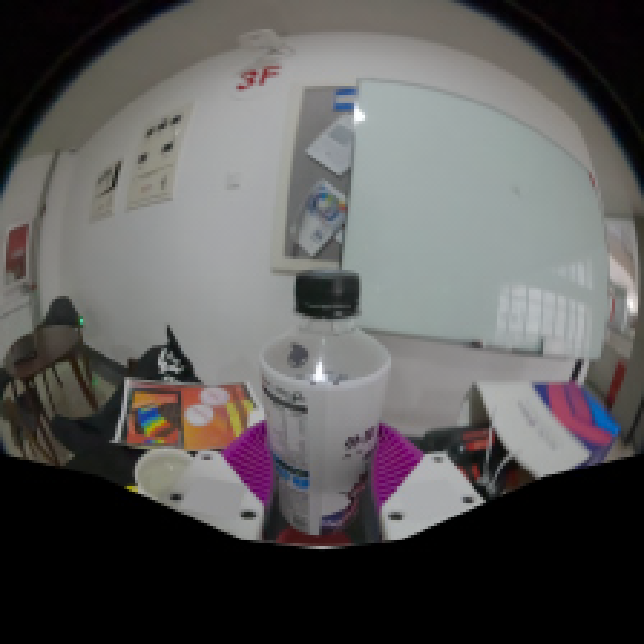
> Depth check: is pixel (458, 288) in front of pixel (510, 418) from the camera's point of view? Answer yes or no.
No
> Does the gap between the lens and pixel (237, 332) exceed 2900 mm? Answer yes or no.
No
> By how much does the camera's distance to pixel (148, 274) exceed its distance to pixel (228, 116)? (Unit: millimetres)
348 mm
